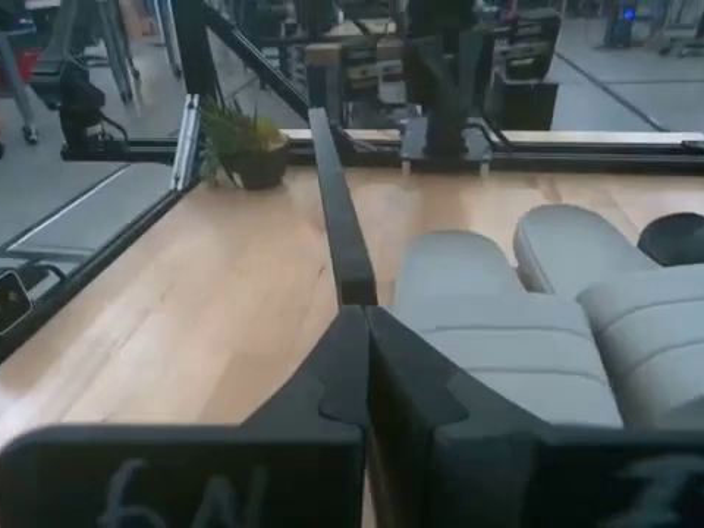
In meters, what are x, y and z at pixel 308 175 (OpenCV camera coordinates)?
(-0.063, -0.127, 0.685)

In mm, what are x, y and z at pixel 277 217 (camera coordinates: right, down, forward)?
(-90, -56, 572)

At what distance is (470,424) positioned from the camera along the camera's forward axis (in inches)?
2.46

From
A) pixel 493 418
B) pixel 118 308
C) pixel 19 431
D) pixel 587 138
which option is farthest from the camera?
pixel 587 138

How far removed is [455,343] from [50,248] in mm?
2525

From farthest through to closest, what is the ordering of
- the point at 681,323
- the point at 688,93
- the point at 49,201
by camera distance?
the point at 688,93, the point at 49,201, the point at 681,323

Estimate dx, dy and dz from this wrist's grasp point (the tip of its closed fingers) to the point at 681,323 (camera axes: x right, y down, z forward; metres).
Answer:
(0.155, 0.010, 0.131)

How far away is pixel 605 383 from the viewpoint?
0.212 m

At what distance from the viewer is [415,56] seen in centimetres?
40.4

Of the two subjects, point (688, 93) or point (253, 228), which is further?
point (688, 93)

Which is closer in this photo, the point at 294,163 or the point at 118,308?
the point at 118,308

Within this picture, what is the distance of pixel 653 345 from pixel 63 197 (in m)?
3.138

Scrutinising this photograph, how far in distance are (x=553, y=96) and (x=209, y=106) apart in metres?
2.246

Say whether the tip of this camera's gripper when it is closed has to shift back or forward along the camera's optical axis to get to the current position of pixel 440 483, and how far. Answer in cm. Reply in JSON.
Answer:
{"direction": "back", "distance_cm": 5.0}

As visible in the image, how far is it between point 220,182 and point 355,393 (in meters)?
0.640

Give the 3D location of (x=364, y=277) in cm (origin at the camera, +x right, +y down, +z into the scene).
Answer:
(0.3, 0.4, 14.0)

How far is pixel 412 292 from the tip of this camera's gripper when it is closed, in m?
0.202

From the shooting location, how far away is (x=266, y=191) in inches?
25.19

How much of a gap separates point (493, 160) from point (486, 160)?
14 mm

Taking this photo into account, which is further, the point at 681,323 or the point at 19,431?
the point at 19,431

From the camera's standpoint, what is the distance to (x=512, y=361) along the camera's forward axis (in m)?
0.217

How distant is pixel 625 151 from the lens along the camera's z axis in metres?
0.681

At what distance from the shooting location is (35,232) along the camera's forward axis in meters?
2.391

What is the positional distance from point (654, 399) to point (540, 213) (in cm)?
18.7

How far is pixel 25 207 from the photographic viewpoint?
2.616 m

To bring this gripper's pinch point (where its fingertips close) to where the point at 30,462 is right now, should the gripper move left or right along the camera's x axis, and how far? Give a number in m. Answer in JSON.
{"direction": "left", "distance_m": 0.025}

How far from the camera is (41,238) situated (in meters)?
2.326
